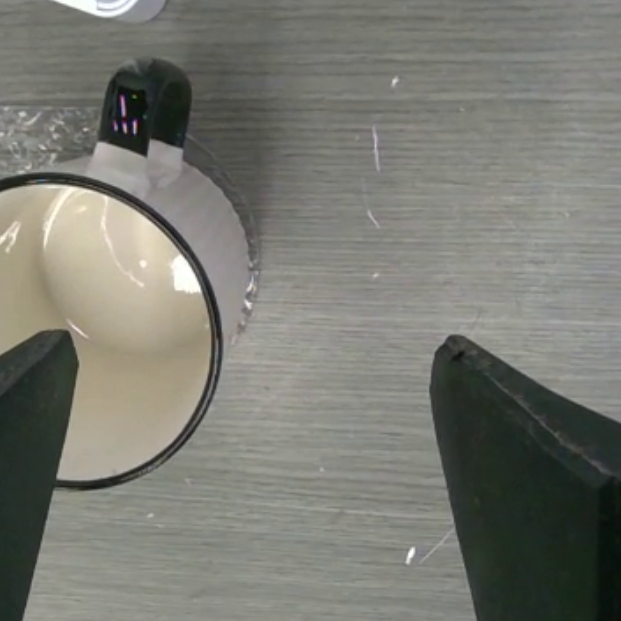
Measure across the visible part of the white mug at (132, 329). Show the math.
Actual size ≈ 8.0 cm
Opposite edges: (8, 178), (202, 415)
Size in pixels = √((202 − 8)² + (415 − 178)²) = 306 px
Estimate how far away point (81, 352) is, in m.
0.281
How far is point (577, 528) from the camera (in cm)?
8.2
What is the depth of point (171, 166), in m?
0.237
